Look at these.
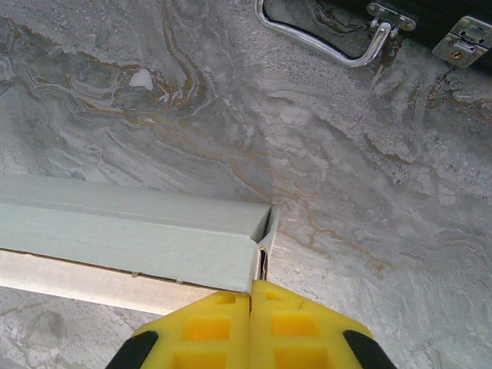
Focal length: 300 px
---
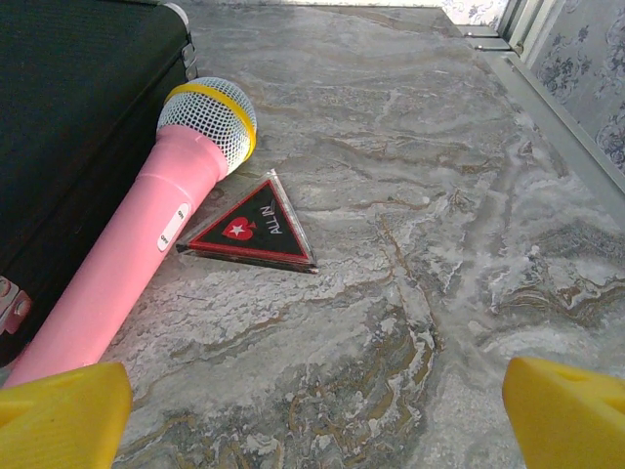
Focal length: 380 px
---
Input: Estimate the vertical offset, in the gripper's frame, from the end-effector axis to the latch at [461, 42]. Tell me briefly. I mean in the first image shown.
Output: Around 2.9 inches up, I think.
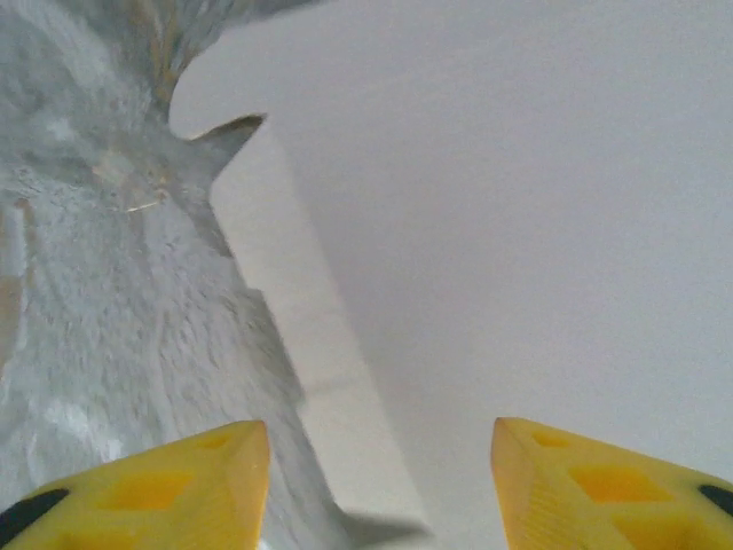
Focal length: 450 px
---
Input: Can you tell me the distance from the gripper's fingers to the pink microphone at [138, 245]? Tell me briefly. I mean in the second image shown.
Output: Roughly 4.1 inches.
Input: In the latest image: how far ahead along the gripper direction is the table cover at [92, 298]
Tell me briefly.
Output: 1.8 inches along the approach axis.
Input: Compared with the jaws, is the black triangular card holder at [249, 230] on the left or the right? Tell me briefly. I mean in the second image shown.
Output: Easy: left.
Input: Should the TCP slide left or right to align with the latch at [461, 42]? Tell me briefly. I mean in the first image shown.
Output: Right.
